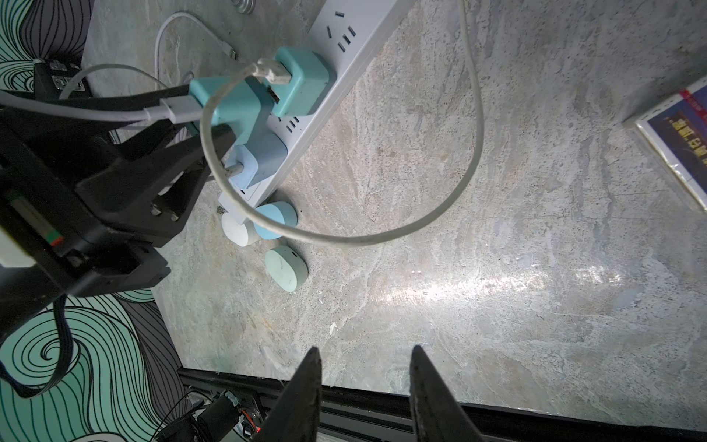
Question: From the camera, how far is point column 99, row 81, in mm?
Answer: In this image, the depth of point column 99, row 81 is roughly 517 mm.

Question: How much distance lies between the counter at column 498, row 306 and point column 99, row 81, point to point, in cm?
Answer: Point column 99, row 81 lies at a distance from the counter at column 498, row 306 of about 80.2 cm.

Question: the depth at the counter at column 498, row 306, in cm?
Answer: The counter at column 498, row 306 lies at roughly 21.4 cm from the camera.

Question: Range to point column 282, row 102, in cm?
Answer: Relative to the camera, point column 282, row 102 sits at a depth of 18.3 cm.

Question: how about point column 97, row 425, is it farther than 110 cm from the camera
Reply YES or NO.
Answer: NO.

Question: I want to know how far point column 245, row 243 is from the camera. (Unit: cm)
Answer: Point column 245, row 243 lies at roughly 33.9 cm from the camera.

